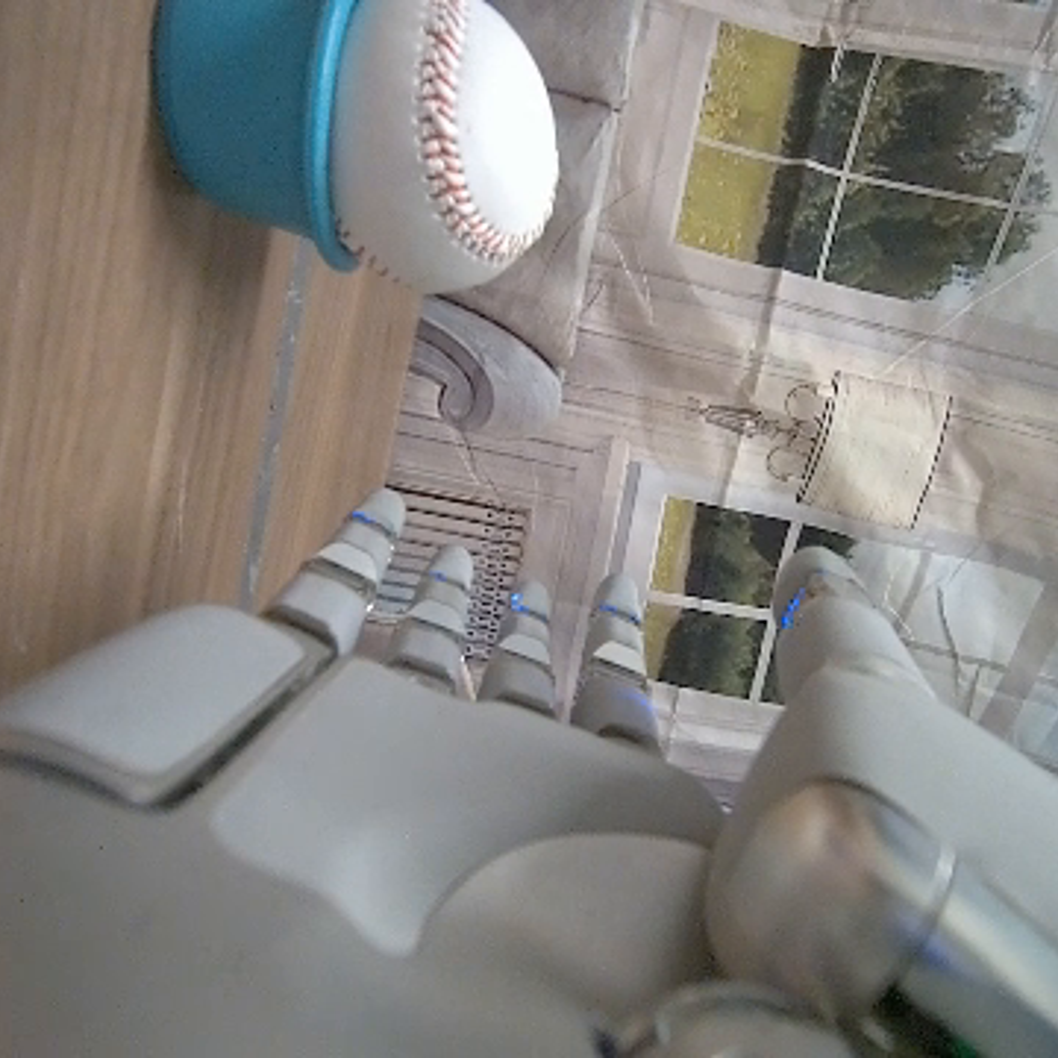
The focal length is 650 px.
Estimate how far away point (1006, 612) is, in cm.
61.7
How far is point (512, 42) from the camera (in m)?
0.171
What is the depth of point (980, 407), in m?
0.565
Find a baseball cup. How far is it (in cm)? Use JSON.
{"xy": [383, 133], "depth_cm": 15.7}
